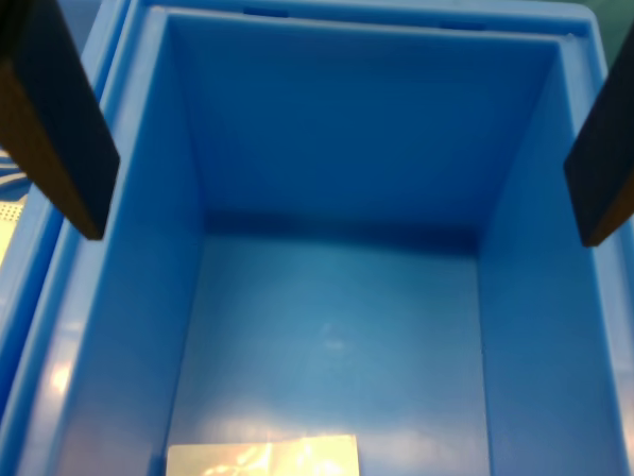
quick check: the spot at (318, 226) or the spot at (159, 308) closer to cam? The spot at (159, 308)
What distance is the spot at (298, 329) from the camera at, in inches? 11.5 inches
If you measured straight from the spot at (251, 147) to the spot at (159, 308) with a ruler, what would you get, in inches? 3.2 inches
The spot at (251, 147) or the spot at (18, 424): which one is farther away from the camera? The spot at (251, 147)
